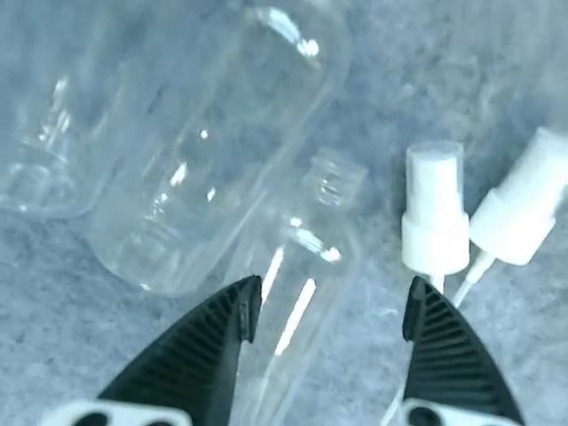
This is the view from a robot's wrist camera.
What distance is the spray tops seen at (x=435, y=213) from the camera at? 126 mm.
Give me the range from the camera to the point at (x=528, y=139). 131 mm.
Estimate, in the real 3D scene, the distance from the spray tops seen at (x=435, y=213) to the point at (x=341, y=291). 49 mm.
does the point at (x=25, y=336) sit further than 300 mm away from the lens No.
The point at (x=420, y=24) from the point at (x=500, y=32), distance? 24 mm.
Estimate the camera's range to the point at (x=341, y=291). 155 mm.
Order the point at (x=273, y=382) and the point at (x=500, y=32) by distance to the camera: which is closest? The point at (x=500, y=32).
